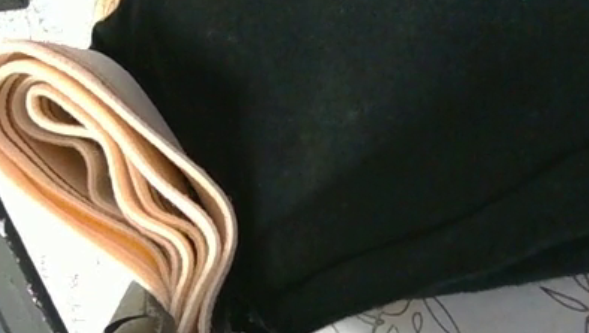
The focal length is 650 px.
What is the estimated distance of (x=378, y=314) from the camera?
13.1 cm

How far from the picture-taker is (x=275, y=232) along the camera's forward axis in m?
0.118

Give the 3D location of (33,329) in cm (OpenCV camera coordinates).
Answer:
(-10.3, 6.5, 24.2)

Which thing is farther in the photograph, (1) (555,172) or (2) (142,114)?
(2) (142,114)

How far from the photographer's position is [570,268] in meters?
0.095

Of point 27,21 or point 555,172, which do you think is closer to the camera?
point 555,172

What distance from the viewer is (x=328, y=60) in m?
0.109

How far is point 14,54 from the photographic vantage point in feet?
0.361

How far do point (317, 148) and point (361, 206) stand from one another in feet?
0.040

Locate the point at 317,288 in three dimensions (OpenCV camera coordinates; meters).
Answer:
(0.004, 0.022, 0.116)

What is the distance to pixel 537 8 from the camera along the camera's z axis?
87 mm

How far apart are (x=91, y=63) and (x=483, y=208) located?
70 mm

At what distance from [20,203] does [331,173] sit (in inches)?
5.95

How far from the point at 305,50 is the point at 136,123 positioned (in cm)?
3.1

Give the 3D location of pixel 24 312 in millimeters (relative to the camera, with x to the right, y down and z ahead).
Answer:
(-108, 59, 244)

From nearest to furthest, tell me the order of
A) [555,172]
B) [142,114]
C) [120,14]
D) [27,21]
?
[555,172] → [142,114] → [120,14] → [27,21]

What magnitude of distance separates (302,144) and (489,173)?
3.2cm

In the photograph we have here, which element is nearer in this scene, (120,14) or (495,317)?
(495,317)

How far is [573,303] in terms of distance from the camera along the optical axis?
107 mm

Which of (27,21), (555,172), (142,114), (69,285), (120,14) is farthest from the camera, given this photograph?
(69,285)

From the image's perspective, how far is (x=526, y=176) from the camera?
93mm

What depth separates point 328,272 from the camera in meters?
0.115

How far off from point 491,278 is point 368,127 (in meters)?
0.030
